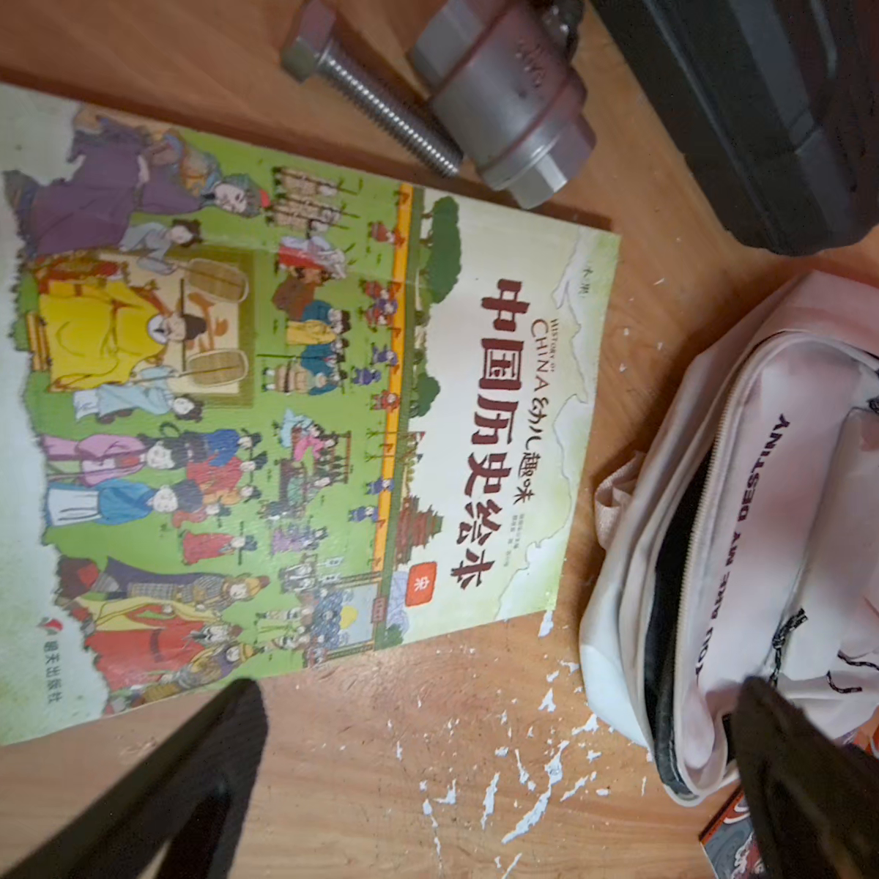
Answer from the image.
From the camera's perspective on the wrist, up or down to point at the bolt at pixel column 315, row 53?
Up, in the camera frame.
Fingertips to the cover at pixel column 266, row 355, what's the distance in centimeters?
Distance is 13.2 cm.
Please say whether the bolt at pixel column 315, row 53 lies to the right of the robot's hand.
Nope.
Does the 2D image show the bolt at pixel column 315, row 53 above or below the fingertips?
In the 2D image, the bolt at pixel column 315, row 53 is above the fingertips.
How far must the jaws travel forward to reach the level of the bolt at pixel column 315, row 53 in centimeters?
12.0 cm more.
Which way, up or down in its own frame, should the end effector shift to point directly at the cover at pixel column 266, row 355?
Shift up.
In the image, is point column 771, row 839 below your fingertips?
Yep.
